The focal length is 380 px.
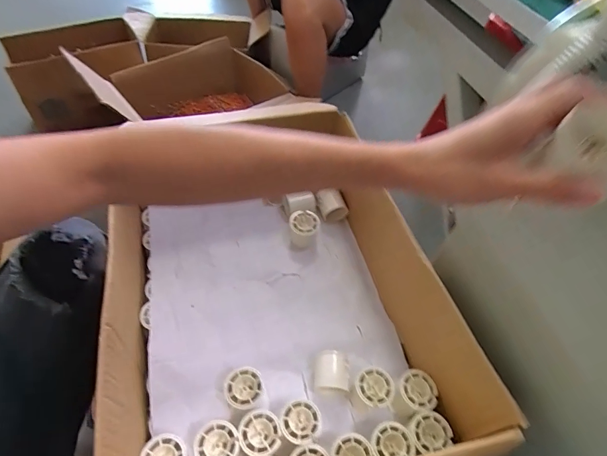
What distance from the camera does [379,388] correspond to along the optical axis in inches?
21.29

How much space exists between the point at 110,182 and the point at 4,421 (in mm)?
377

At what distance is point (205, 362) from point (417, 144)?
0.459 meters

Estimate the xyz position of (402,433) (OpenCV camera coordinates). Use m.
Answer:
(0.133, 0.274, 0.504)

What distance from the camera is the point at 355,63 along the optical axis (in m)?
1.481

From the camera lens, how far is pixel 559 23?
329 mm

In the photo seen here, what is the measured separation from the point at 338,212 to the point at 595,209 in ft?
1.334

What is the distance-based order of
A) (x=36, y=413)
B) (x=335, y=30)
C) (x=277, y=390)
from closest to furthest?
1. (x=36, y=413)
2. (x=277, y=390)
3. (x=335, y=30)

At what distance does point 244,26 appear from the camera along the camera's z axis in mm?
1561

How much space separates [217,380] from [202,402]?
3.6cm

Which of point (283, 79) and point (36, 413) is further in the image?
point (283, 79)

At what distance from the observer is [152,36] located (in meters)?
1.367

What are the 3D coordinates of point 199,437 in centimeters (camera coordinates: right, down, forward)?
(-13.3, 26.7, 47.9)

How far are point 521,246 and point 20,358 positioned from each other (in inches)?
25.42

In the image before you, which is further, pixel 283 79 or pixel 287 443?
pixel 283 79

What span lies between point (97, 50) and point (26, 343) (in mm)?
1142

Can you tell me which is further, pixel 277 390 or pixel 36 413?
pixel 277 390

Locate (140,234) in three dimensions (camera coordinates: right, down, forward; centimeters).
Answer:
(-31.7, 1.4, 73.5)

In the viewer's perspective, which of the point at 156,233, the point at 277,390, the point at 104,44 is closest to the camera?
the point at 277,390

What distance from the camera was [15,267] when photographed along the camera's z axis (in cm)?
43.0

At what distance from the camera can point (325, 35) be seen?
1094mm

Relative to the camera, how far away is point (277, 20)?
140.4cm

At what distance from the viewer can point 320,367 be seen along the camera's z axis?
55.2 centimetres
